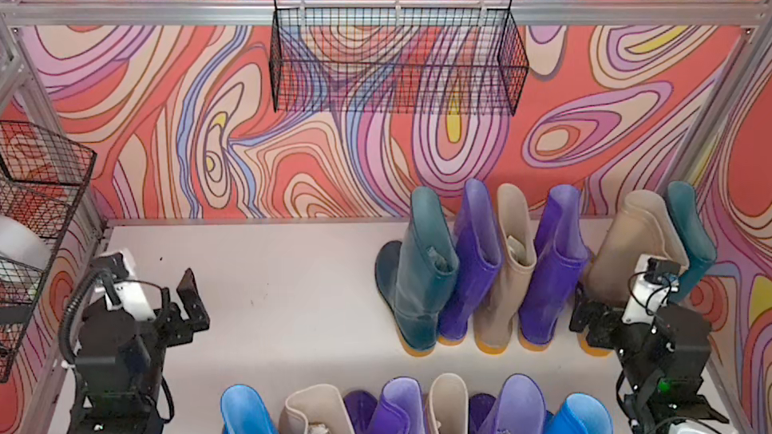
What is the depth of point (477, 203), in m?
0.92
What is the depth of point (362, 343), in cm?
106.7
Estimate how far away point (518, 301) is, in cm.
88.9
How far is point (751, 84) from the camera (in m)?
0.98
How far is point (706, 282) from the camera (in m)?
1.10
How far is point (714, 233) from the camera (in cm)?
107.6
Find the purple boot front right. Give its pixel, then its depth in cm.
(505, 430), 75.4 cm
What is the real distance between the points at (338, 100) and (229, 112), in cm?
20.1
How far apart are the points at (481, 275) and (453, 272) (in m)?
0.05
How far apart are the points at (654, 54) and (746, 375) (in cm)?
56.7
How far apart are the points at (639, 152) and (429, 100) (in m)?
0.44
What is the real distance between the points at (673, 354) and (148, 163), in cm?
96.0
